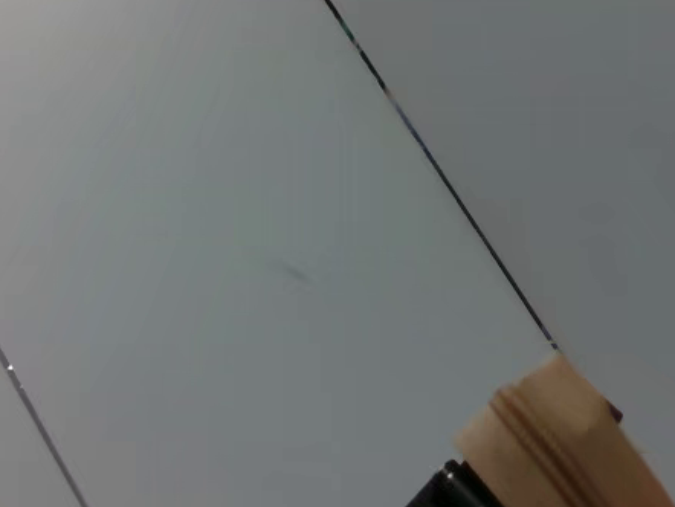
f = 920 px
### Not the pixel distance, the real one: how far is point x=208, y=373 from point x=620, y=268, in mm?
321 mm

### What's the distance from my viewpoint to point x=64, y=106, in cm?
72.4 cm

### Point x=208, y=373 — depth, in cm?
72.9 cm

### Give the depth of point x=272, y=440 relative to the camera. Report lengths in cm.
72.8 cm

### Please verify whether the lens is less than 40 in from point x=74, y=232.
Yes

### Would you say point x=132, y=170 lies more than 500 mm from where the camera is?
Yes

